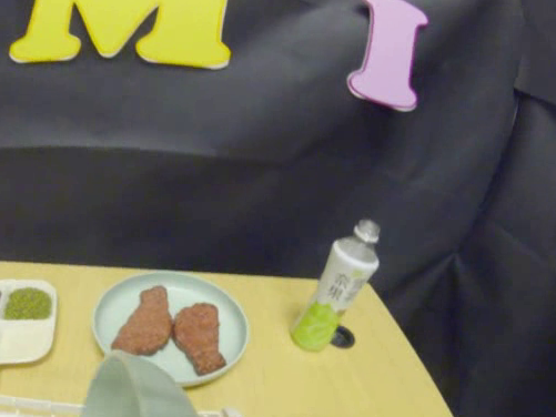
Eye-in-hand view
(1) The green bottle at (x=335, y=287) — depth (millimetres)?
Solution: 430 millimeters.
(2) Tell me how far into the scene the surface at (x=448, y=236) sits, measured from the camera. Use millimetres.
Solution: 884 millimeters.
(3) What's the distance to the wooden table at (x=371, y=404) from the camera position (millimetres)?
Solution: 399 millimeters.
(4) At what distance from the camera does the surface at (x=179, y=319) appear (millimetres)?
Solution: 445 millimeters.
